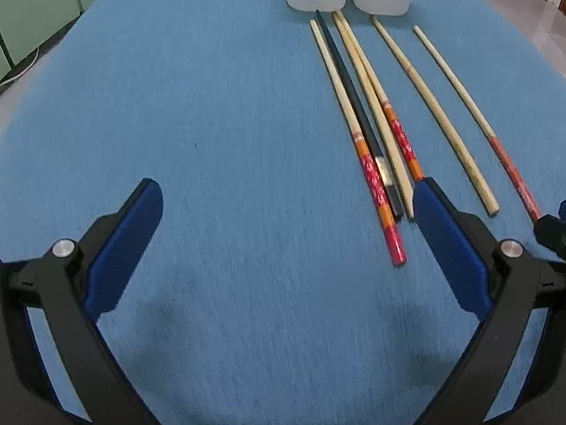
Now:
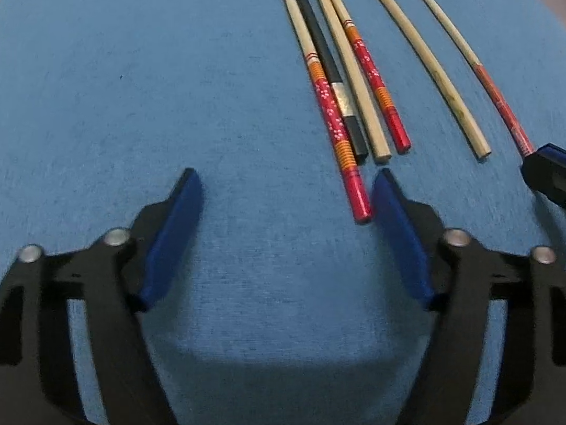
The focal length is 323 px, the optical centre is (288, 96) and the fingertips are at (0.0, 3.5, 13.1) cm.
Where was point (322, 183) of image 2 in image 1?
[369, 236]
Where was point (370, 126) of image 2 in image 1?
[404, 192]
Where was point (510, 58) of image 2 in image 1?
[521, 128]
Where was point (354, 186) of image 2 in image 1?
[393, 239]
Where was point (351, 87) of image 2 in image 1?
[390, 160]
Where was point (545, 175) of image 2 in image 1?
[555, 234]
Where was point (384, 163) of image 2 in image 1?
[415, 219]
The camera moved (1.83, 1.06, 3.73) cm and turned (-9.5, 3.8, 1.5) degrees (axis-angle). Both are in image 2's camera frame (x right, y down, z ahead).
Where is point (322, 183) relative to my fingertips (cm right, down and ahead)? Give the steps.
Match in image 1: (369, 236)
Lens distortion: too large to triangulate
Estimated depth ≈ 12.5 cm
Right of the camera ≈ 1.4 cm
Down from the camera ≈ 3.5 cm
From the fingertips = (right, down, depth) - fingertips = (1.4, 3.5, 12.5) - (0.0, 3.5, 13.1) = (1.4, 0.0, -0.6) cm
Is that point where the fingertips would close? yes
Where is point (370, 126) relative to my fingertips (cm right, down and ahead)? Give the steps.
Match in image 1: (404, 192)
Lens distortion: too large to triangulate
Estimated depth ≈ 13.8 cm
Right of the camera = (x - centre x) · depth / focal length = (370 - 288) · 13.8 / 323 = 3.5 cm
Down from the camera = (y - centre y) · depth / focal length = (126 - 96) · 13.8 / 323 = 1.3 cm
From the fingertips = (right, down, depth) - fingertips = (3.5, 1.3, 13.8) - (0.0, 3.5, 13.1) = (3.5, -2.2, 0.7) cm
Is that point where the fingertips would close? no
